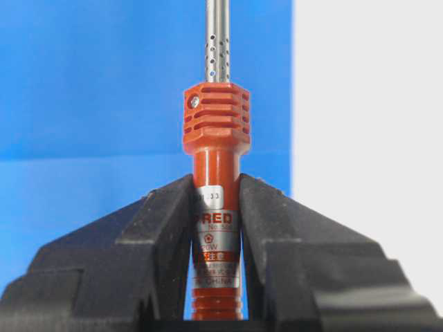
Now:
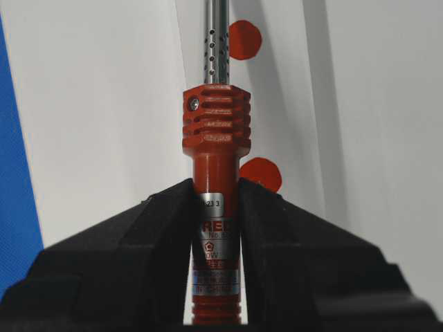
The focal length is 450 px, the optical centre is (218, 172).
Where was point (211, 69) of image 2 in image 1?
moved
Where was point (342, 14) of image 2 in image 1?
out of view
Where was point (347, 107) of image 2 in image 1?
out of view
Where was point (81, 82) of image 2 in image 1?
out of view
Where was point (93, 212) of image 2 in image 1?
[345, 82]
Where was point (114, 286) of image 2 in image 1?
on the gripper
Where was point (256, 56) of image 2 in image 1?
out of view
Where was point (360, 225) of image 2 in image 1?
out of view
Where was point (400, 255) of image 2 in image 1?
out of view
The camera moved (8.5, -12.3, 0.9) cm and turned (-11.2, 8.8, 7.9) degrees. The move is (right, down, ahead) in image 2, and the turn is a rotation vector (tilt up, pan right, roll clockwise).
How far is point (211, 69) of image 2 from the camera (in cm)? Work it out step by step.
In image 1: it moved, so can't triangulate
Depth by eye ≈ 15.6 cm
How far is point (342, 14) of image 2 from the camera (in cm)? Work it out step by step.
In image 1: out of view, so can't triangulate
Depth by eye ≈ 21.2 cm
